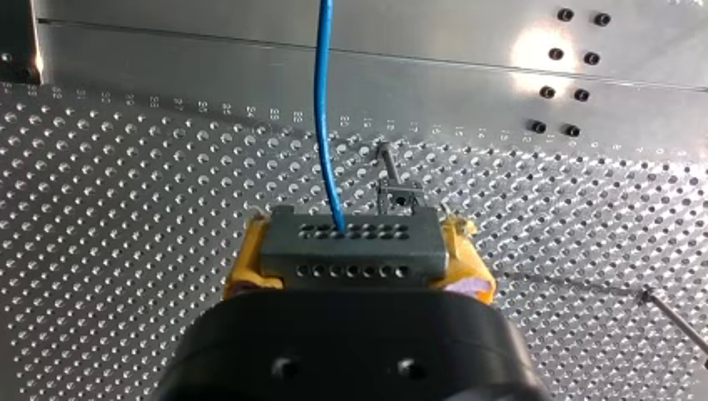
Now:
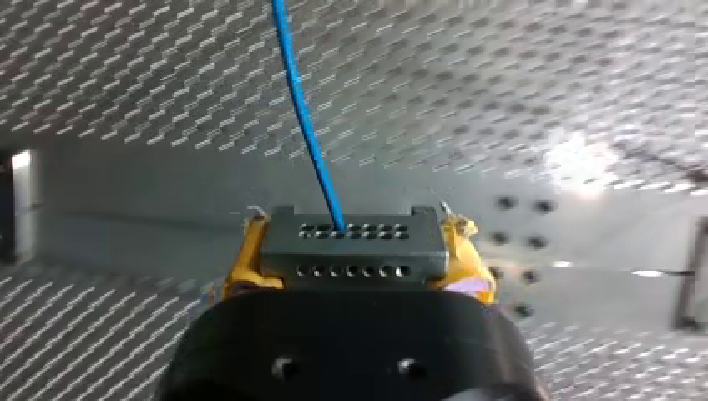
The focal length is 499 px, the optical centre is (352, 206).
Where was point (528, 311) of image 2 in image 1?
[577, 131]
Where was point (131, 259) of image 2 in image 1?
[162, 81]
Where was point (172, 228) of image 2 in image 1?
[208, 43]
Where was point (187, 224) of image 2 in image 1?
[225, 39]
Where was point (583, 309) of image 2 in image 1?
[627, 128]
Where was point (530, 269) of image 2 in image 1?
[580, 88]
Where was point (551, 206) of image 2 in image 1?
[606, 20]
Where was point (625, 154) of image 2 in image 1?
out of view
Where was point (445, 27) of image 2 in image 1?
out of view
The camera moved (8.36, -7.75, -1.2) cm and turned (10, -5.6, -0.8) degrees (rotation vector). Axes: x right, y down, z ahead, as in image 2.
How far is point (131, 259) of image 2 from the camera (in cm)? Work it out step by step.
In image 1: (162, 81)
Lens distortion: small
With the camera's turn undone = (162, 81) rotated by (-10, 5.6, 0.8) degrees = (221, 171)
Parallax in x = 221 - 131 = 90 px
Pixels from centre = 221 - 352 = -131 px
Depth = (focal length * move right - pixels from centre * move ahead) / parallax = (499 * 8.36 - (-131) * (-1.2)) / 90 = (4171.64 - 157.2) / 90 = 4014.44 / 90 = 44.6 cm
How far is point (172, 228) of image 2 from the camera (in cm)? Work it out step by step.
In image 1: (208, 43)
Lens distortion: small
With the camera's turn undone = (208, 43) rotated by (-10, 5.6, 0.8) degrees = (266, 136)
Parallax in x = 266 - 172 = 94 px
Pixels from centre = 266 - 352 = -86 px
Depth = (focal length * move right - pixels from centre * move ahead) / parallax = (499 * 8.36 - (-86) * (-1.2)) / 94 = (4171.64 - 103.2) / 94 = 4068.44 / 94 = 43.3 cm
